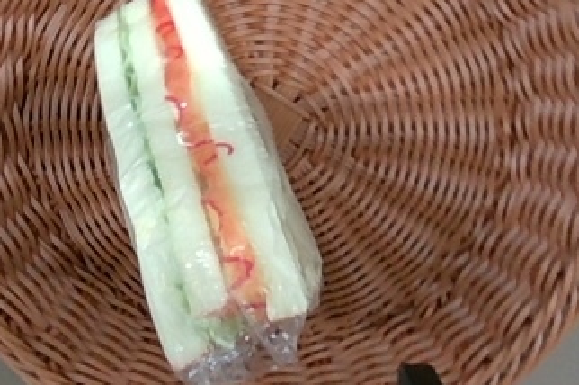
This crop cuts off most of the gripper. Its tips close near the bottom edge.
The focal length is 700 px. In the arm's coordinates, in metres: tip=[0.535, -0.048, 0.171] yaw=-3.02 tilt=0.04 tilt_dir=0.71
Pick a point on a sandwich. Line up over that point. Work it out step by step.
Sandwich: at (200, 196)
Going straight down, the gripper lands at: (213, 296)
Error right in the picture ≈ -0.006 m
Error up in the picture ≈ 0.025 m
Picture right, in the arm's axes = (cos(yaw), sin(yaw)) = (cos(-3.02), sin(-3.02)) = (-0.993, -0.121)
Picture up, in the arm's axes = (-sin(yaw), cos(yaw)) = (0.121, -0.993)
Move = error right × picture right + error up × picture up = -0.006 × (-0.993, -0.121) + 0.025 × (0.121, -0.993) = (0.009, -0.024) m
New position = tip + move = (0.535, -0.048) + (0.009, -0.024) = (0.544, -0.072) m
Length of the move = √(0.009² + (-0.024)²) = 0.026 m
Already lined up (within 0.02 m)? 0.026 ≥ 0.02, so no
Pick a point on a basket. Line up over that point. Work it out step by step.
Basket: at (479, 71)
Going straight down, the gripper lands at: (213, 296)
Error right in the picture ≈ 0.108 m
Error up in the picture ≈ 0.057 m
Picture right, in the arm's axes = (cos(yaw), sin(yaw)) = (cos(-3.02), sin(-3.02)) = (-0.993, -0.121)
Picture up, in the arm's axes = (-sin(yaw), cos(yaw)) = (0.121, -0.993)
Move = error right × picture right + error up × picture up = 0.108 × (-0.993, -0.121) + 0.057 × (0.121, -0.993) = (-0.100, -0.070) m
New position = tip + move = (0.535, -0.048) + (-0.100, -0.070) = (0.435, -0.118) m
Length of the move = √((-0.100)² + (-0.070)²) = 0.122 m
Already lined up (within 0.02 m)? 0.122 ≥ 0.02, so no
